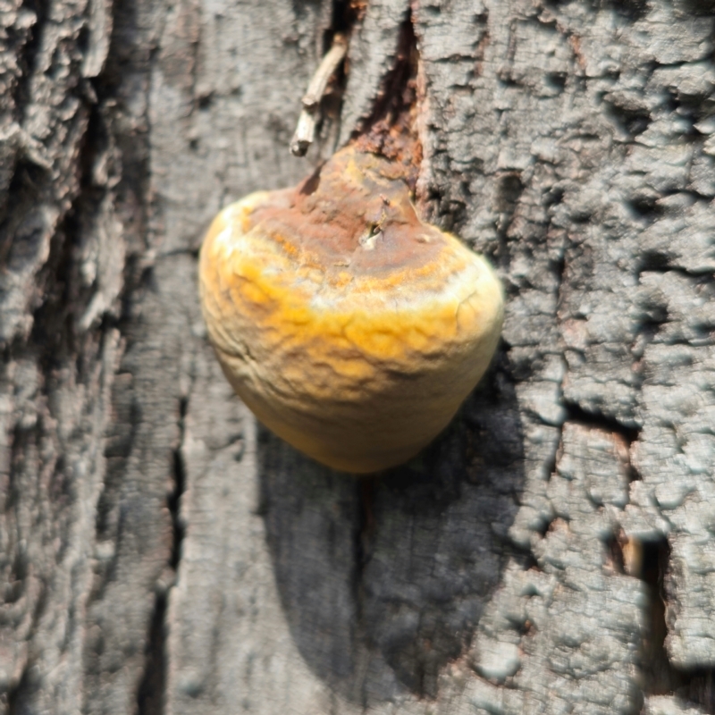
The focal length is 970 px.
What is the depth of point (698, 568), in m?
0.247
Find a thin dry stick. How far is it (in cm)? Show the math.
Position in the image: (316, 96)
Edges: (294, 155), (340, 35)
Span in pixels = sqrt((340 - 294)^2 + (155 - 35)^2) = 129 px
Real span: about 3.8 cm
Distance = focal length * real span / span in pixels = 970 * 3.8 / 129 = 28.6 cm
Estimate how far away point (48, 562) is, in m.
0.296
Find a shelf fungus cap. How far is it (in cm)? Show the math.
Position in the image: (347, 314)
Edges: (253, 196), (438, 432)
Span in pixels = sqrt((438 - 253)^2 + (432 - 196)^2) = 300 px
Real span: about 8.0 cm
Distance = focal length * real span / span in pixels = 970 * 8.0 / 300 = 25.9 cm
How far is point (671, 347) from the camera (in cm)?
25.5
